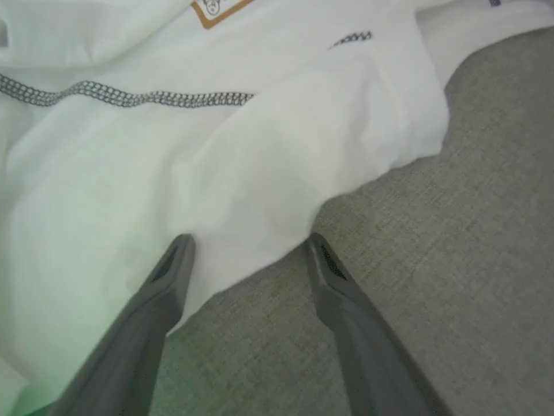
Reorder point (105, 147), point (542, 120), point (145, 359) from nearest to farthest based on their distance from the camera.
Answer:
point (145, 359), point (105, 147), point (542, 120)

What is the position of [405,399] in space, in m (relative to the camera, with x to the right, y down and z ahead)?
(0.024, 0.037, 0.055)

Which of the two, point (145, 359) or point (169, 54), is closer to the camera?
point (145, 359)

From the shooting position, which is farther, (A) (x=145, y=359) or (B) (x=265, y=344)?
(B) (x=265, y=344)

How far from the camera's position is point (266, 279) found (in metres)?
0.10

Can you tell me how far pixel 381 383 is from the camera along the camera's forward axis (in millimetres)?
59

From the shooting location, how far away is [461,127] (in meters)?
0.14

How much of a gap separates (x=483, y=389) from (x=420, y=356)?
2.5 centimetres

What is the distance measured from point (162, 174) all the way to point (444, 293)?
0.12m

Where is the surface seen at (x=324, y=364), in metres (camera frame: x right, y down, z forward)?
(0.016, 0.053, 0.097)

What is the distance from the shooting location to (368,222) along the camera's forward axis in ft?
0.38

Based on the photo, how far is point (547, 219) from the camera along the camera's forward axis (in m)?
0.12

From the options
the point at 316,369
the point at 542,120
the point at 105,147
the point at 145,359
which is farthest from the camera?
the point at 542,120

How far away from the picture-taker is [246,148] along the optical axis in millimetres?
107

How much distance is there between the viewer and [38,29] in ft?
0.41

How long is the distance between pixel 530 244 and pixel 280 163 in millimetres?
109

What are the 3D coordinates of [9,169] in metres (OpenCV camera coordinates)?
(-0.118, -0.017, 0.115)

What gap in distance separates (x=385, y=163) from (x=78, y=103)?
0.14m

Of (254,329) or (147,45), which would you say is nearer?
(254,329)

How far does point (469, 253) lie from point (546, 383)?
52 mm

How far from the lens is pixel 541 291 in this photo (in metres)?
0.11

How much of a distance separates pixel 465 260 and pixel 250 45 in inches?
5.24

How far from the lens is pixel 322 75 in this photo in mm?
109
